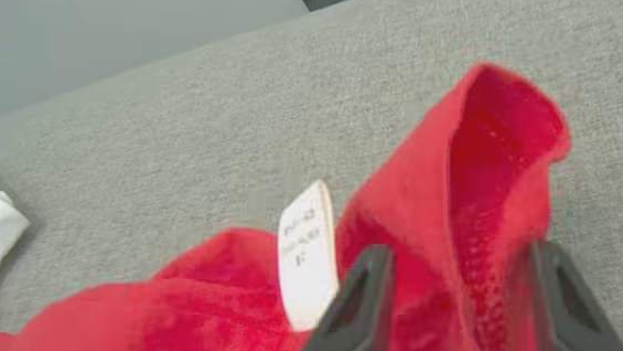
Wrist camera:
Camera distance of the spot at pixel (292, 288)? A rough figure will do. Approximately 14 centimetres.
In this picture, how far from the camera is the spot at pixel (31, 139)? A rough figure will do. Approximately 34 centimetres.
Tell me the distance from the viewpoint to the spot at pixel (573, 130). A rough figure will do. Approximately 16 centimetres.
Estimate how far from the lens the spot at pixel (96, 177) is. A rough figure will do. Approximately 28 centimetres.
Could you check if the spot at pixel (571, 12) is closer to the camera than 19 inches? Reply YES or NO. YES.
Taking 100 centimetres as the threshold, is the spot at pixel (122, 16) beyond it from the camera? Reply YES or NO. NO.
